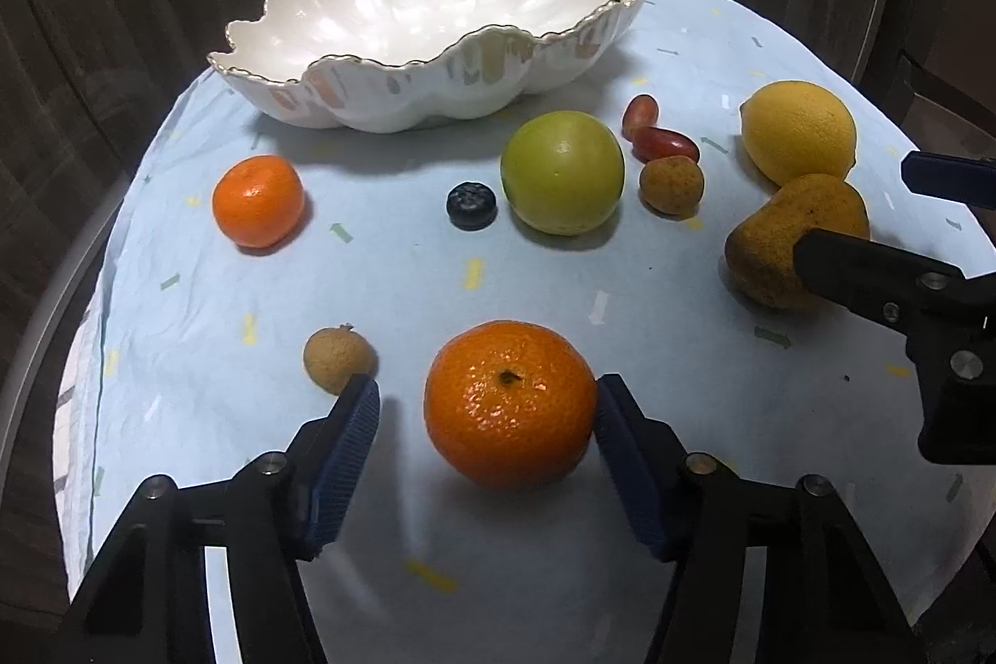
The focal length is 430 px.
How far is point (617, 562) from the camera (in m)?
0.096
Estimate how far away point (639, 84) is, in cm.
23.0
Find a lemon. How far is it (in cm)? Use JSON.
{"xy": [797, 128], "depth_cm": 13.9}
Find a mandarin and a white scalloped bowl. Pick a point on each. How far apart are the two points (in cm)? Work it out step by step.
Mandarin: at (509, 396), depth ~ 9.6 cm
White scalloped bowl: at (452, 29), depth ~ 29.7 cm
Gap in the image plane ~ 22.4 cm
Depth gap = 29.7 - 9.6 = 20.1 cm
Total distance = sqrt(gap in the image plane**2 + depth gap**2) = sqrt(22.4**2 + 20.1**2) = 30.1 cm
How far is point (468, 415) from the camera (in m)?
0.096
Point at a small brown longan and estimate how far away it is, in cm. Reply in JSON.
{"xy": [670, 184], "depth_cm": 15.7}
